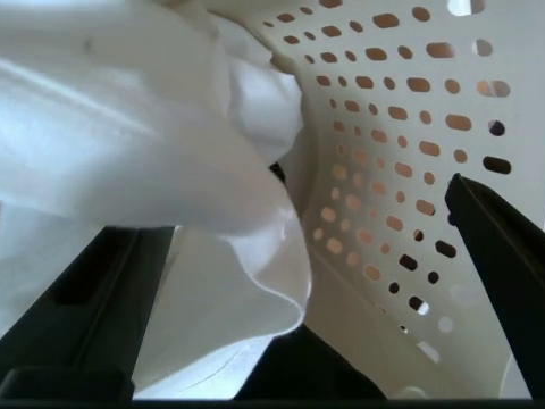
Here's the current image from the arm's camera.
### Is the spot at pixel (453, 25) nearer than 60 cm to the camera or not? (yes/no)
yes

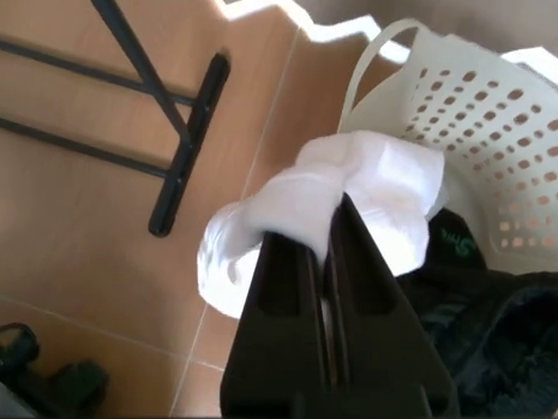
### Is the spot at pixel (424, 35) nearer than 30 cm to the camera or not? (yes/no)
no

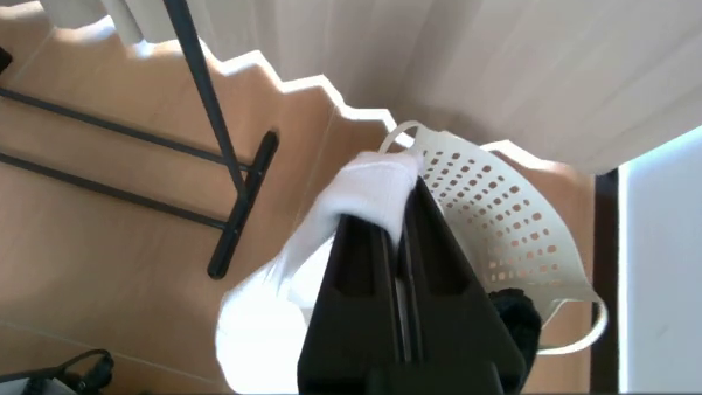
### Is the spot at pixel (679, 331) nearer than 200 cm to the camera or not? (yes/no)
yes

